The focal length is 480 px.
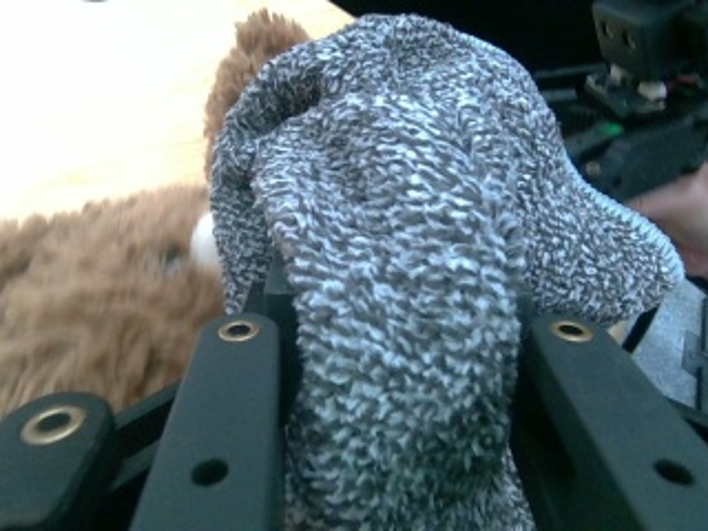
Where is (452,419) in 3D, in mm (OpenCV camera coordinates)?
(16, 24, 76)

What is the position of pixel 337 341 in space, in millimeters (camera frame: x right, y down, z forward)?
(-3, 12, 76)

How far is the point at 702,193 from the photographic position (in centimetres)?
21.4

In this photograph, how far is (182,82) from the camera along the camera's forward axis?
14.11 inches

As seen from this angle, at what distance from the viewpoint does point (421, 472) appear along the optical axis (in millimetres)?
76

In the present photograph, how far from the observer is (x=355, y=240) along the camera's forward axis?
0.083 metres

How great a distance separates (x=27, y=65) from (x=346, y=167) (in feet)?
1.079

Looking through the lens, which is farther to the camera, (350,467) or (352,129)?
(352,129)

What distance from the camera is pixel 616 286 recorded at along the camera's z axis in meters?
0.100

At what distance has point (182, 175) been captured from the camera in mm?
299

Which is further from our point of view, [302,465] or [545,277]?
[545,277]

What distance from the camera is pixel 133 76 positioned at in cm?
34.4

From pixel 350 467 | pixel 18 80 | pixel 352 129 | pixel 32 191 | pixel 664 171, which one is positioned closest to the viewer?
pixel 350 467

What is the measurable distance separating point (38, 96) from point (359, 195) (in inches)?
12.00

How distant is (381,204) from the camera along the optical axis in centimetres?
8.5

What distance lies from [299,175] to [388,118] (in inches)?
0.80

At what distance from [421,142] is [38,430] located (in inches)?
2.90

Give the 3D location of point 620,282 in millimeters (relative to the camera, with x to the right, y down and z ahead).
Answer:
(56, 3, 100)

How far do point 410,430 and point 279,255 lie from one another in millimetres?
41

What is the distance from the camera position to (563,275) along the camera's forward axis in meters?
0.096

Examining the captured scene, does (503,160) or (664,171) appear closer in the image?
(503,160)

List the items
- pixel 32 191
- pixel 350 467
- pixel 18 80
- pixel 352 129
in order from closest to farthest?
pixel 350 467, pixel 352 129, pixel 32 191, pixel 18 80
